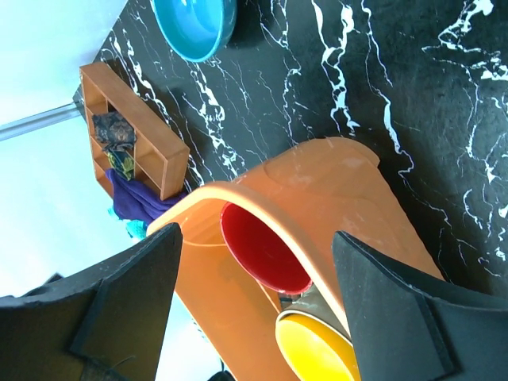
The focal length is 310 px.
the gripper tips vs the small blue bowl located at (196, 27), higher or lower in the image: lower
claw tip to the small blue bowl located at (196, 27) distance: 0.320 m
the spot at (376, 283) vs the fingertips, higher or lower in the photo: lower
